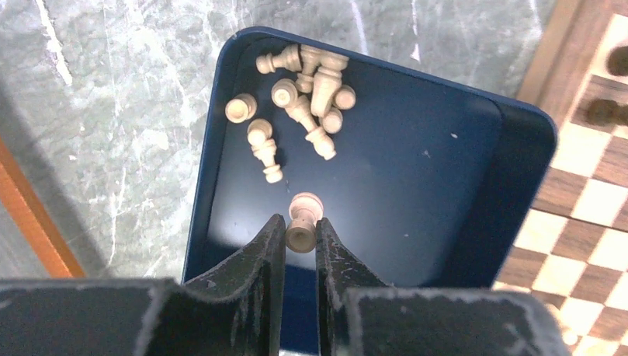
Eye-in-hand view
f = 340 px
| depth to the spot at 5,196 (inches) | 8.4 |
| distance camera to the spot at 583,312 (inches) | 9.8 |
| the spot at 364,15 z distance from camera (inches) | 8.2 |
